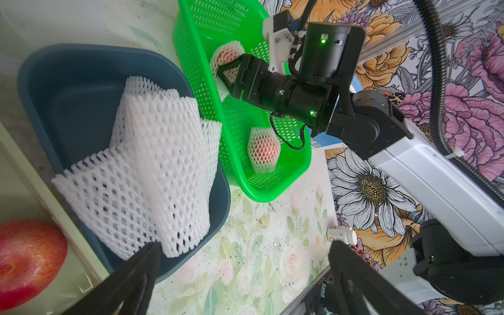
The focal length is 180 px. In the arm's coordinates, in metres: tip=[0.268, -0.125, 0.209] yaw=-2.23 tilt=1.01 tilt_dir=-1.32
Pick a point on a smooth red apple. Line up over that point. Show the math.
Smooth red apple: pixel (44, 243)
Spot straight below the gripper: (169, 231)
Offset right in the image ≈ -0.082 m
Offset up in the image ≈ -0.005 m
Image right, in the arm's axes = (cos(yaw), sin(yaw)) = (cos(-2.23), sin(-2.23)) = (-0.612, -0.790)
Image up, in the arm's axes = (-sin(yaw), cos(yaw)) = (0.790, -0.612)
Move = offset right · image right + offset up · image up = -0.082 · (-0.612, -0.790) + (-0.005) · (0.790, -0.612) = (0.046, 0.068) m
Target = tip + move = (0.268, -0.125) + (0.046, 0.068) = (0.314, -0.057) m
Length of the move = √(0.046² + 0.068²) = 0.082 m
Already lined up (within 0.02 m)? 0.082 ≥ 0.02, so no
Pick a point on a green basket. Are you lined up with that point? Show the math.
Green basket: pixel (212, 22)
Spot straight below the gripper: (169, 231)
Offset right in the image ≈ 0.082 m
Offset up in the image ≈ 0.374 m
Image right, in the arm's axes = (cos(yaw), sin(yaw)) = (cos(-2.23), sin(-2.23)) = (-0.612, -0.790)
Image up, in the arm's axes = (-sin(yaw), cos(yaw)) = (0.790, -0.612)
Move = offset right · image right + offset up · image up = 0.082 · (-0.612, -0.790) + 0.374 · (0.790, -0.612) = (0.245, -0.294) m
Target = tip + move = (0.268, -0.125) + (0.245, -0.294) = (0.513, -0.419) m
Length of the move = √(0.245² + (-0.294)²) = 0.383 m
Lined up (within 0.02 m)? 0.383 ≥ 0.02, so no
